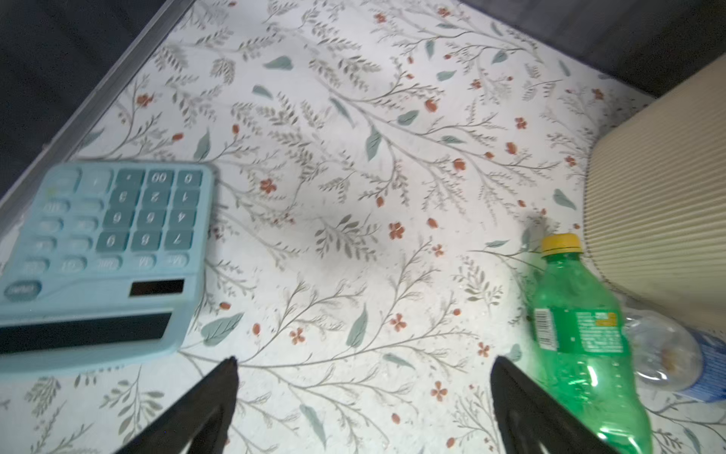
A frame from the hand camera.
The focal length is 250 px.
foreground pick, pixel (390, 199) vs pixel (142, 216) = Pixel (142, 216)
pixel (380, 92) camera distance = 11.4 in
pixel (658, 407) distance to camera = 9.8 in
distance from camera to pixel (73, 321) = 6.4 in
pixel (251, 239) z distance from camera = 8.8 in
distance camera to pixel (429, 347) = 8.9 in
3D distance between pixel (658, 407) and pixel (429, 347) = 9.4 in
